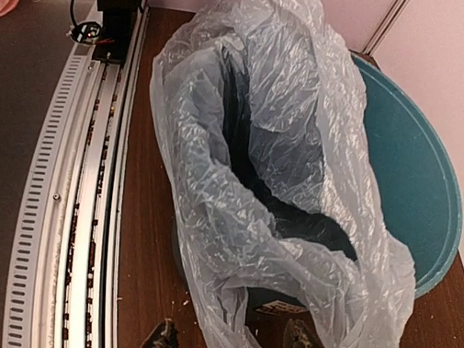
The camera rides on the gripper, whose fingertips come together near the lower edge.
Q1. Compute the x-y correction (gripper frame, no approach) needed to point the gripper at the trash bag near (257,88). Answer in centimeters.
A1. right 2.1 centimeters, up 5.0 centimeters

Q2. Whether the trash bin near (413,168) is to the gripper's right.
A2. yep

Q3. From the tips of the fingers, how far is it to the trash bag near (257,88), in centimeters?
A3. 18.4 centimeters

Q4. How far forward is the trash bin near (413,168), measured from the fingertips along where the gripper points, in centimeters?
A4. 18.7 centimeters

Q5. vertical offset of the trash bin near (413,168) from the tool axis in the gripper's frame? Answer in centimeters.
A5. down 2.1 centimeters

